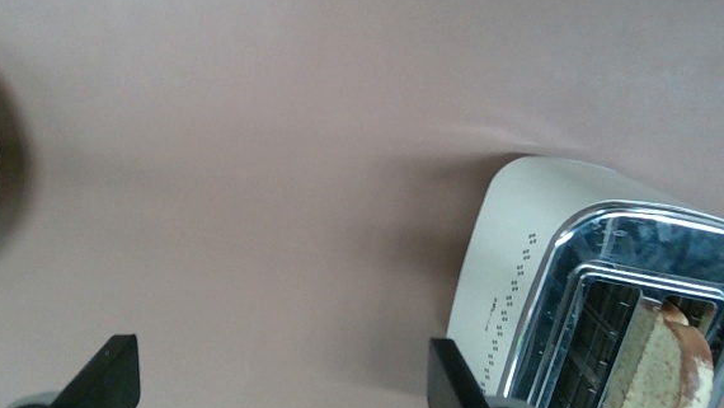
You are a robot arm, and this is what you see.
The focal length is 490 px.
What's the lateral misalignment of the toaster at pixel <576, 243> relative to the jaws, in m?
0.186 to the right
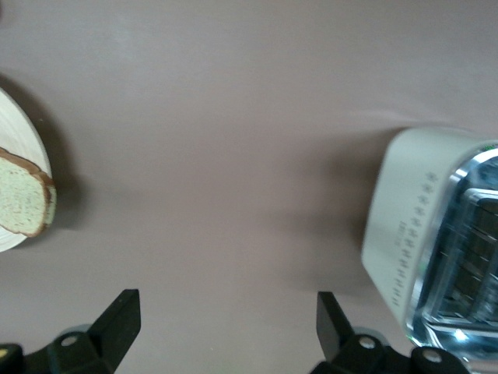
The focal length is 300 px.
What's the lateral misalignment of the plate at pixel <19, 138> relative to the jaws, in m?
0.322 to the left
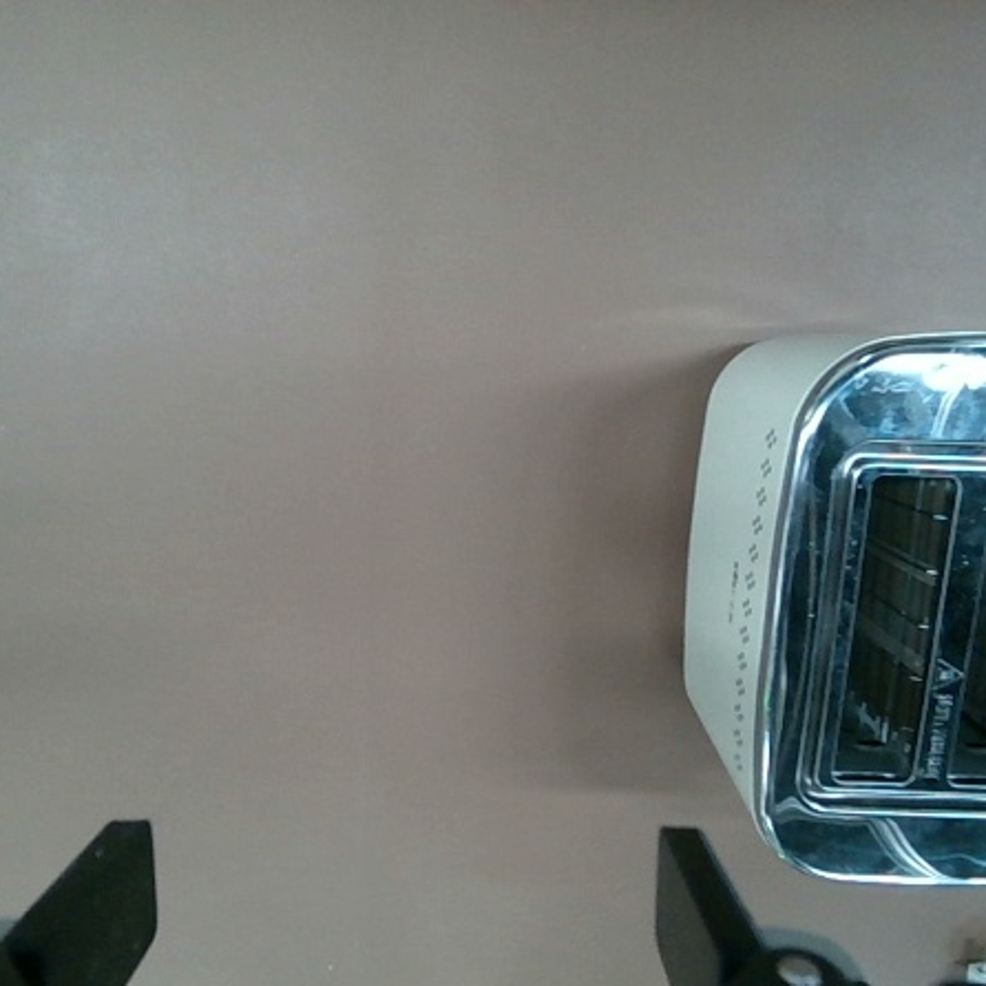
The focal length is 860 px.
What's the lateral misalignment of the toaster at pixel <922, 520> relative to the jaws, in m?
0.206 to the right
